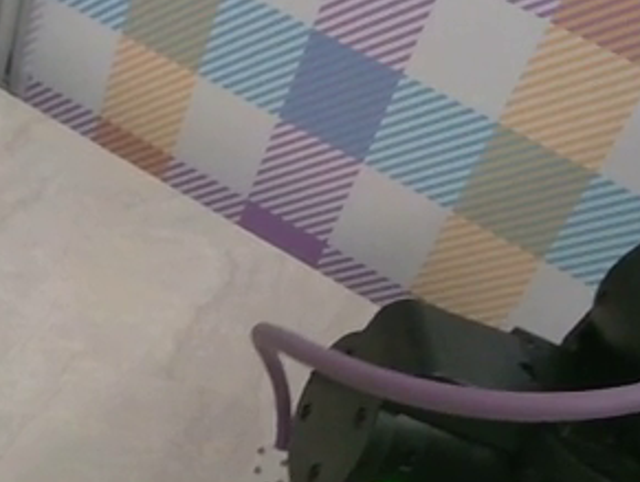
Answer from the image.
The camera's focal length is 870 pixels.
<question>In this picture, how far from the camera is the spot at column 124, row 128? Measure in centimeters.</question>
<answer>around 85.2 cm</answer>
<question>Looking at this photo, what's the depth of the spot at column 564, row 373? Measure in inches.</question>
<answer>around 11.0 in</answer>
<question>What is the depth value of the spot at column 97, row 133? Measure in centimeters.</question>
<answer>around 86.6 cm</answer>
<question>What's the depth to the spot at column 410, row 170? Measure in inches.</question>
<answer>around 29.7 in</answer>
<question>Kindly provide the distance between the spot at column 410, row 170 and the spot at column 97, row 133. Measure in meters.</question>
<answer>around 0.325 m</answer>
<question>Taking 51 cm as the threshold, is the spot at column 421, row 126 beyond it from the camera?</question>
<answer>yes</answer>
